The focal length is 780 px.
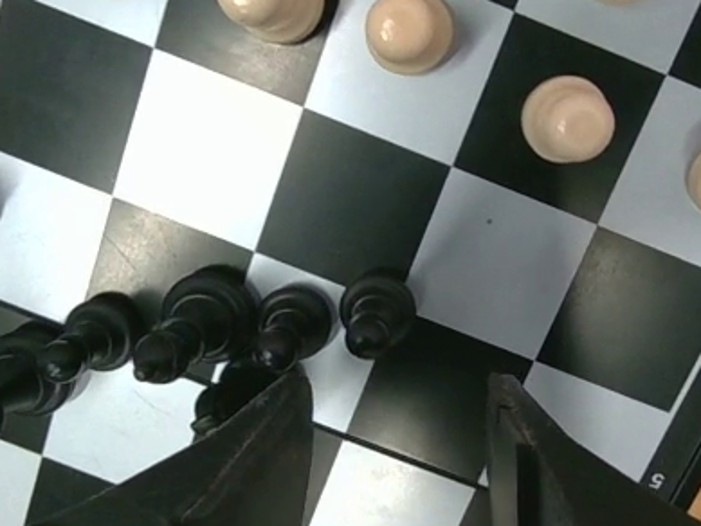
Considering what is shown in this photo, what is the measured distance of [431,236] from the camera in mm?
158

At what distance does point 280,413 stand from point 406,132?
6.3 centimetres

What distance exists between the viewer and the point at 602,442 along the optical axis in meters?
0.163

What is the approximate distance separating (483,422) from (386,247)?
44mm

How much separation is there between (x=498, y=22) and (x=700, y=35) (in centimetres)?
3.8

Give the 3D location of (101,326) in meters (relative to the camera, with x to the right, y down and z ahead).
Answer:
(-0.051, 0.013, 0.166)

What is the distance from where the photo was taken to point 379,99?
0.503 feet

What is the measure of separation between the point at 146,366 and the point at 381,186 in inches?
2.23

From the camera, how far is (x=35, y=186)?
0.169 metres

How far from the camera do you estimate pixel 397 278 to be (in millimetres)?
161

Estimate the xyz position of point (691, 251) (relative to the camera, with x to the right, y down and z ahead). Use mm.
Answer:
(69, -2, 151)

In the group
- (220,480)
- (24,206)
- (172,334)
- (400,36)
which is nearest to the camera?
(220,480)

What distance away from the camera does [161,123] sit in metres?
0.161

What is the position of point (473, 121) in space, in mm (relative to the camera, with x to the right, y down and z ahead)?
(24, -28, 151)

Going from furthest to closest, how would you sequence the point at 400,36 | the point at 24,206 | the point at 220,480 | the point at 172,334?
the point at 24,206
the point at 172,334
the point at 400,36
the point at 220,480

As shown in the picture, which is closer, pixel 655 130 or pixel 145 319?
pixel 655 130

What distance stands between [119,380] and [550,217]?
3.96 inches

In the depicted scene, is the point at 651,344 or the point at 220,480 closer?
the point at 220,480

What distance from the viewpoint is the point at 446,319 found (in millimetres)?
162

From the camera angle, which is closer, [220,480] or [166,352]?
[220,480]

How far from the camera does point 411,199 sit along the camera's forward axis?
0.515 feet

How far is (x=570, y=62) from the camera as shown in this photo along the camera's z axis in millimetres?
146

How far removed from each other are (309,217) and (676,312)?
78 millimetres
